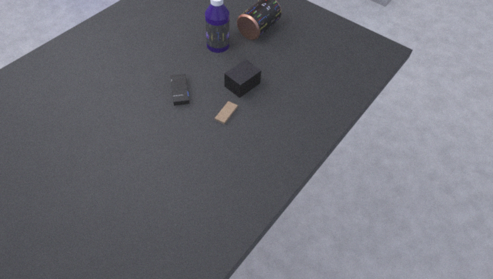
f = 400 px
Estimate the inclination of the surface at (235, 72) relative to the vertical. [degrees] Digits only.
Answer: 90
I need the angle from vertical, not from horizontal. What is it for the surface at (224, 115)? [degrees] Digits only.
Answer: 90
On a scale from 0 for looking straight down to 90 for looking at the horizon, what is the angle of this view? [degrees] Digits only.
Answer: 37
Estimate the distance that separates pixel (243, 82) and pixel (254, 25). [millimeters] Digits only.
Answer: 193
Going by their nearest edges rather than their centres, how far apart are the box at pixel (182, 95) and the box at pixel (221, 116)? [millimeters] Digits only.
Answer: 75
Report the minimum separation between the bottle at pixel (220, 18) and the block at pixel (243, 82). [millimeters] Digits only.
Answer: 93
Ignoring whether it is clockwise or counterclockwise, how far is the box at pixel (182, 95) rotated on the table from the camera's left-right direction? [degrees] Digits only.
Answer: 79
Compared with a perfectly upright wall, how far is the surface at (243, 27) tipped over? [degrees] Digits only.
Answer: 0
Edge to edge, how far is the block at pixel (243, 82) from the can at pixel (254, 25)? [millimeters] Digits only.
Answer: 111
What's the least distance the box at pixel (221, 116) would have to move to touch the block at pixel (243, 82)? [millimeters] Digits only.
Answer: 27
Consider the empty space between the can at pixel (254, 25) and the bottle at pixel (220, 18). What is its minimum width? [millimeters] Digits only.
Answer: 37
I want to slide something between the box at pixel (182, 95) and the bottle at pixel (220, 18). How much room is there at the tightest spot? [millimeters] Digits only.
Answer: 113
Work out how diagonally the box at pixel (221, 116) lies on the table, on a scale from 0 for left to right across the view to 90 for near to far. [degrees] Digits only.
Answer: 61
